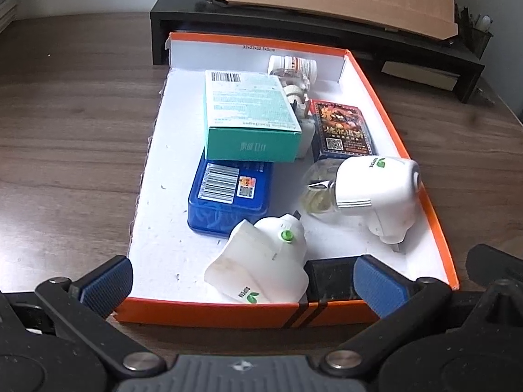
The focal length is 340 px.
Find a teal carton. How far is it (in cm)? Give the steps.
Position in the image: (249, 117)
Edges: (203, 115), (297, 118)
Apparent size = √((297 - 203)² + (118 - 115)²) = 94 px
True size ≈ 7.0 cm
Distance from the camera = focal length · true size / apparent size = 340 · 7.0 / 94 = 25.3 cm
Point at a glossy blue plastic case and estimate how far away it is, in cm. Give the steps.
Position in the image: (230, 194)
Edges: (190, 191), (268, 203)
Apparent size = √((268 - 190)² + (203 - 191)²) = 79 px
True size ≈ 5.6 cm
Distance from the camera = focal length · true size / apparent size = 340 · 5.6 / 79 = 24.1 cm
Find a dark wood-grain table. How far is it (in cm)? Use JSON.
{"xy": [14, 160], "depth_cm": 28.2}
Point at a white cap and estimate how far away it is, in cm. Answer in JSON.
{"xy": [292, 66], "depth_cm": 38.5}
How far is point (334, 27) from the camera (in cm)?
38.3
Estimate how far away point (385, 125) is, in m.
0.308
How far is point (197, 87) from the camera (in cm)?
38.4
